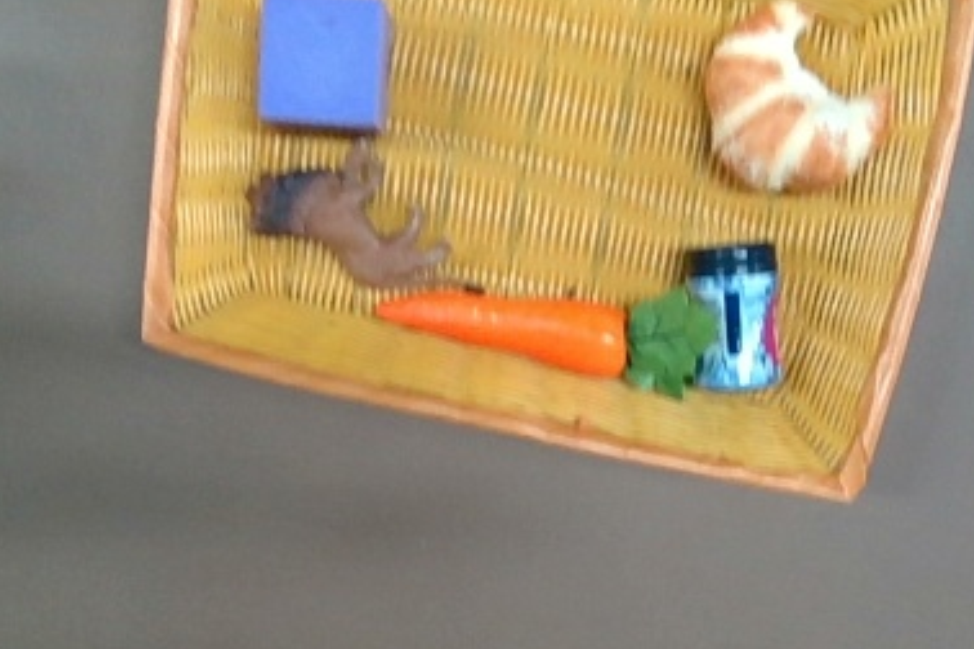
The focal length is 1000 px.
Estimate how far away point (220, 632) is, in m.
0.613
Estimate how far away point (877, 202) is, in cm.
53.1
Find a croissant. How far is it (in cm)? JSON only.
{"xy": [784, 130], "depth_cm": 50.8}
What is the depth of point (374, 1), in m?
0.487
